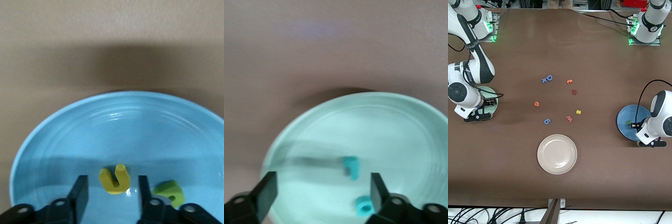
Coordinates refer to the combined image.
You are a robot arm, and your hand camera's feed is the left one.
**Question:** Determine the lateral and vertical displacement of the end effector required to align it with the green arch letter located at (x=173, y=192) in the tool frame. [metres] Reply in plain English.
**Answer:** The offset is 0.052 meters right and 0.007 meters down.

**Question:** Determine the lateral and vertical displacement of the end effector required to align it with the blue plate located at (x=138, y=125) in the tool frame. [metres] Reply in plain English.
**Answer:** The offset is 0.021 meters right and 0.053 meters up.

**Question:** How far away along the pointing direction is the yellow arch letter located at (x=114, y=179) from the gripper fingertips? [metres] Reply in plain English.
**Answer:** 0.007 meters or so.

